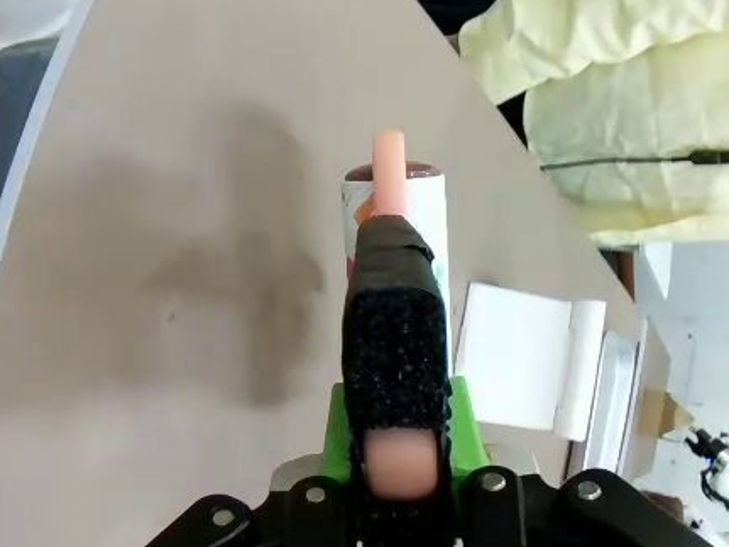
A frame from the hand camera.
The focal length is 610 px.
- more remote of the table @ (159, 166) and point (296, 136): point (296, 136)
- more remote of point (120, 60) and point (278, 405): point (278, 405)
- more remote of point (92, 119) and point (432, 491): point (92, 119)
